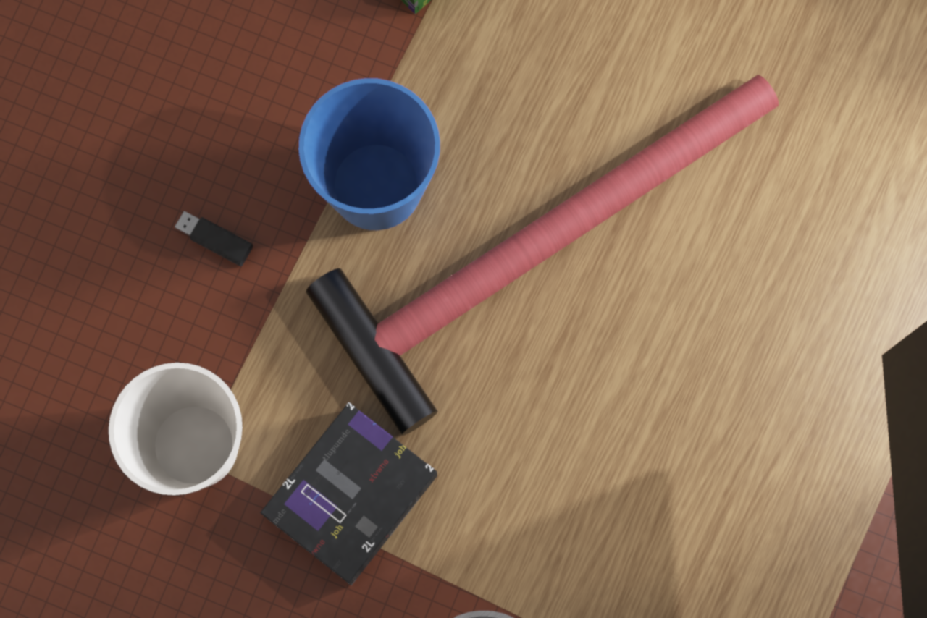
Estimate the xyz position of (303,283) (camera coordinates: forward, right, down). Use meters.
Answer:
(1.137, -0.102, -0.016)

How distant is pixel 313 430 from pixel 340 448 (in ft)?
0.12

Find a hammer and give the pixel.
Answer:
(516,255)

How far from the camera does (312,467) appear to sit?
1085 mm

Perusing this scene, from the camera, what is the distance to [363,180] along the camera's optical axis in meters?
1.15

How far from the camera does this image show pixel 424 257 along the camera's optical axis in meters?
1.14

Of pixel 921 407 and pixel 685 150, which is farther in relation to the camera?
pixel 685 150

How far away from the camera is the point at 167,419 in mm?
1114

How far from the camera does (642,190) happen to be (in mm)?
1130

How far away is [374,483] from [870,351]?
0.33m

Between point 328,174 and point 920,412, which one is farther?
point 328,174

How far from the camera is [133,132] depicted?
1.16 metres

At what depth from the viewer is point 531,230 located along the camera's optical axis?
112.0 centimetres

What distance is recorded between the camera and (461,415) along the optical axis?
1119 millimetres

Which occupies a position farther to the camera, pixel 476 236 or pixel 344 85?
pixel 476 236

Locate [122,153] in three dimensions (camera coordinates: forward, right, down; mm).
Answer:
(1154, -222, -101)

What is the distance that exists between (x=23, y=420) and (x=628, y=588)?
393mm

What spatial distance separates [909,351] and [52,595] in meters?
0.54
